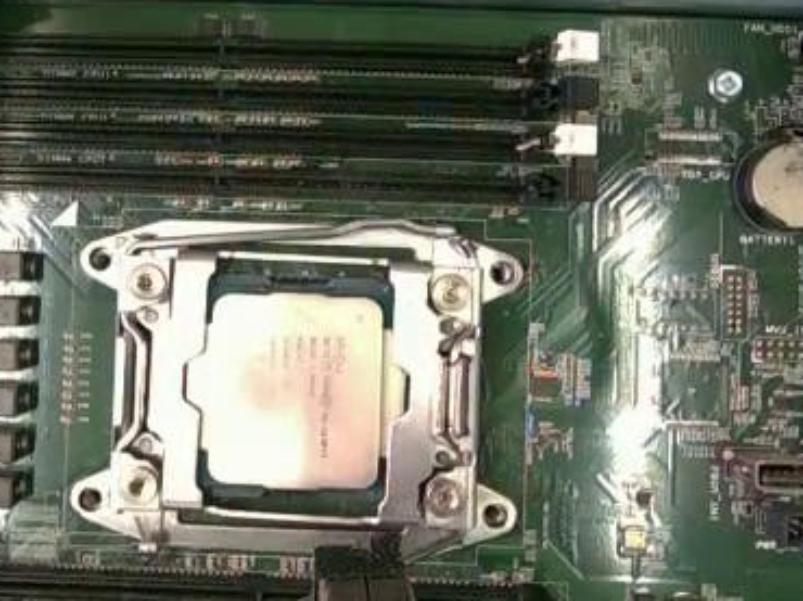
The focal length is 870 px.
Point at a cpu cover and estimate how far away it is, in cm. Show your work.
Pixel: (426, 395)
Endpoints: (116, 381), (481, 391)
Size in pixels = √((481 − 116)² + (391 − 381)²) = 365 px
True size ≈ 8.3 cm
Depth = focal length × true size / size in pixels = 870 × 8.3 / 365 = 19.8 cm
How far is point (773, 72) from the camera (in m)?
0.203
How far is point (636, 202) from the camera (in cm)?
20.2
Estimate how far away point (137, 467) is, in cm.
19.3
